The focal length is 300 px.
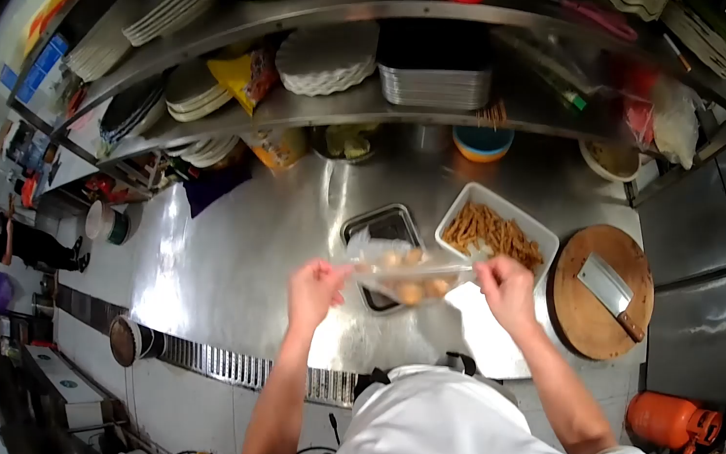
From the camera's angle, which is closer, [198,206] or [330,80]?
[330,80]

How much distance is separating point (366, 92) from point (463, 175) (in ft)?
1.367

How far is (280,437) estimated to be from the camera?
1.138 ft

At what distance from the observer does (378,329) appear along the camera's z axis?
706 millimetres

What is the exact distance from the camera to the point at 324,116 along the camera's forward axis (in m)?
0.566

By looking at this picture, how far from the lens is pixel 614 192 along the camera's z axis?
0.701 m

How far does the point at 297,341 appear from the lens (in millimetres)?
408

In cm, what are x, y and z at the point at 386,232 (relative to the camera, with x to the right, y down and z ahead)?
(6.1, 1.5, 77.0)

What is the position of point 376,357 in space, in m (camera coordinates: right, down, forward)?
(0.028, 0.318, 0.689)

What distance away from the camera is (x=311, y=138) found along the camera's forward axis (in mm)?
865

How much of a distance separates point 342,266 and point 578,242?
61.3 cm

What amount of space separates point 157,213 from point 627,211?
5.524ft

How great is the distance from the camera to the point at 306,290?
44.0 centimetres

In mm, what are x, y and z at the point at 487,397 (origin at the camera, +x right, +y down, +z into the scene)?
(184, 258, 374)

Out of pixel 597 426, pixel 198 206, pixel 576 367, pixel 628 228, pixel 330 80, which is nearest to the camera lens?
pixel 597 426

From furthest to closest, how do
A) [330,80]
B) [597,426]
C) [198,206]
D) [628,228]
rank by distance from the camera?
[198,206] → [628,228] → [330,80] → [597,426]

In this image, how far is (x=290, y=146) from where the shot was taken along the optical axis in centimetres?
84.5

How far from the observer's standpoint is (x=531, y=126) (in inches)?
19.10

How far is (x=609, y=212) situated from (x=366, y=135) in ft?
2.602

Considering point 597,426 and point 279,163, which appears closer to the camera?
point 597,426

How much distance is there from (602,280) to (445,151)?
57.3 centimetres

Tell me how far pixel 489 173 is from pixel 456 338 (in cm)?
48.0

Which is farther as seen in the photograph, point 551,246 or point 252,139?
point 252,139
